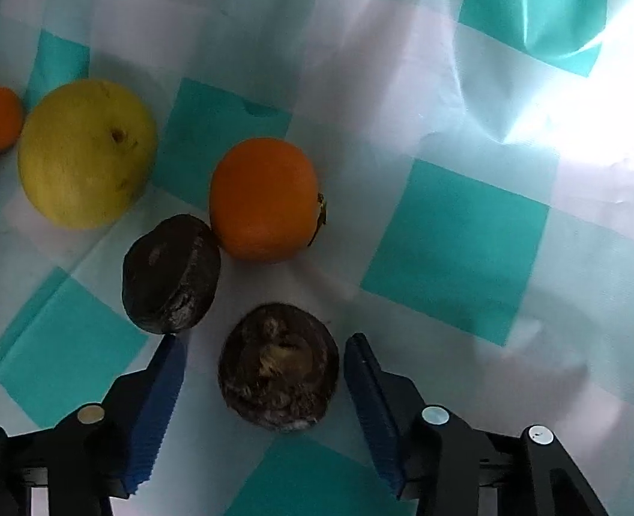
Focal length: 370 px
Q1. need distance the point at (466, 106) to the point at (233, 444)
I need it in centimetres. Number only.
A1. 13

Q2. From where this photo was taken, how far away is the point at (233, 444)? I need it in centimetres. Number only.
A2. 10

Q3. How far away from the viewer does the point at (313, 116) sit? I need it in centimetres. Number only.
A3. 13

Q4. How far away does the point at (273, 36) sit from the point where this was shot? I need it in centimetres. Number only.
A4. 12

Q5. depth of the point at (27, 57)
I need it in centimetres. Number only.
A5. 14

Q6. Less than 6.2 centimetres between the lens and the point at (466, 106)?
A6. No

